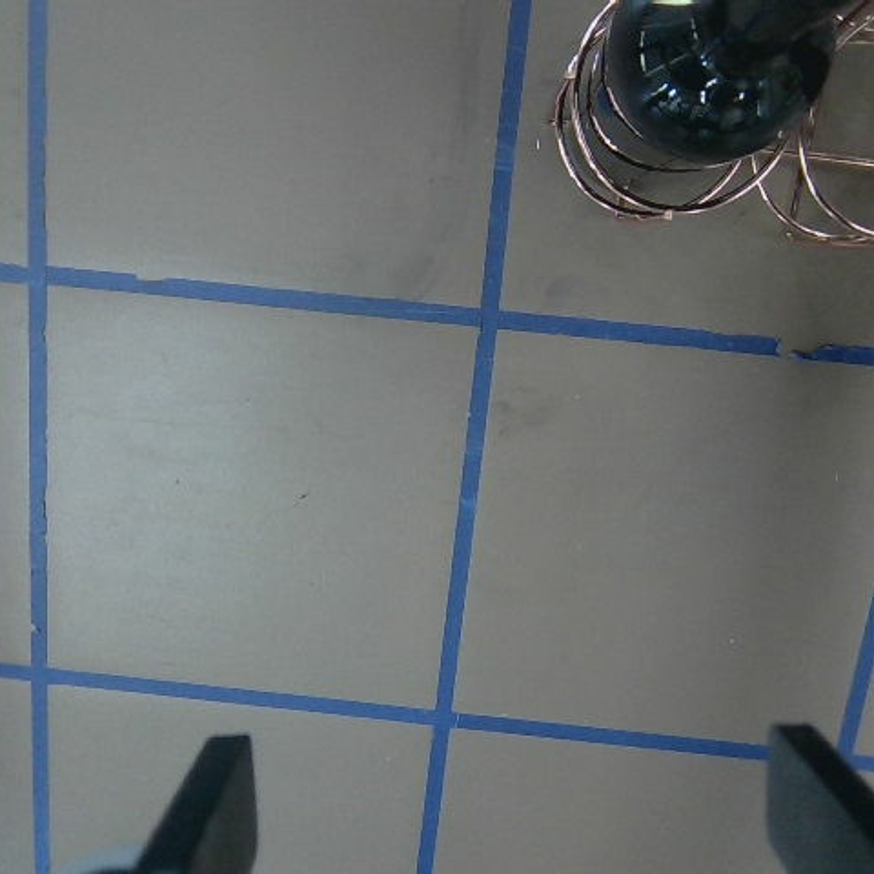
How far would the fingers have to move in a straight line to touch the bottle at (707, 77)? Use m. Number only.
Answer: 0.204
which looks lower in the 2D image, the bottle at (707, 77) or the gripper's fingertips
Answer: the gripper's fingertips
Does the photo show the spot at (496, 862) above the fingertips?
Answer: no
